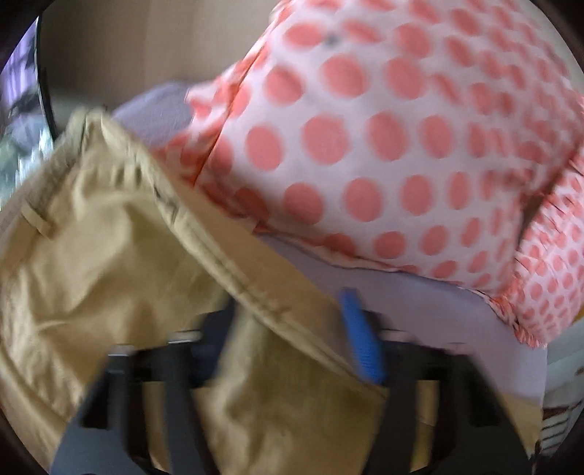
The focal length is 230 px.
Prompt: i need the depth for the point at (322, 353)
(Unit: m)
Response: 0.088 metres or so.

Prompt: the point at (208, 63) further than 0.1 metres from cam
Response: Yes

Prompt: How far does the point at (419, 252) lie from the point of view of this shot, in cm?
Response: Around 14.6 centimetres.

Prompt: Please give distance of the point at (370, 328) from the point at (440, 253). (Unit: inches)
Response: Best guess: 4.4 inches.

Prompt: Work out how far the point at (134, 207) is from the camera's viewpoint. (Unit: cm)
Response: 12.5 centimetres from the camera.

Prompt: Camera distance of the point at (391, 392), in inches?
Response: Somewhere near 1.9 inches.

